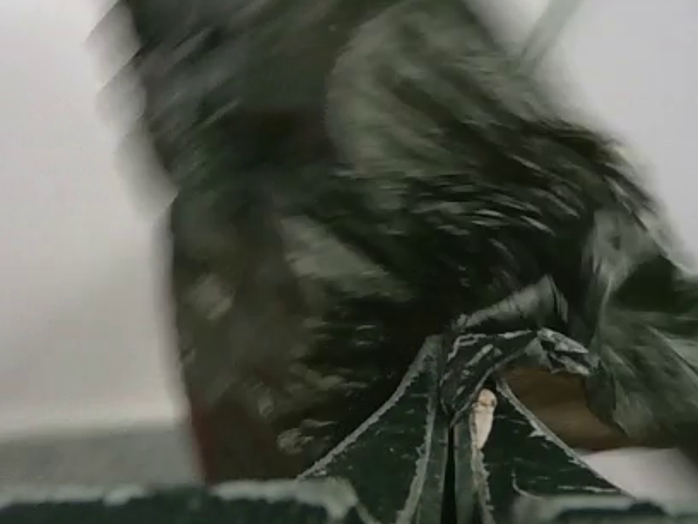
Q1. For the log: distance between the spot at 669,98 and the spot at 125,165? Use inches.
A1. 25 inches

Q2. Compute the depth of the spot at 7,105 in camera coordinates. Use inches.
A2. 27 inches

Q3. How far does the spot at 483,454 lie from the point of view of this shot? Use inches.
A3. 3 inches

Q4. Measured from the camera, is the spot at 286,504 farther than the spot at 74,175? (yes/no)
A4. No

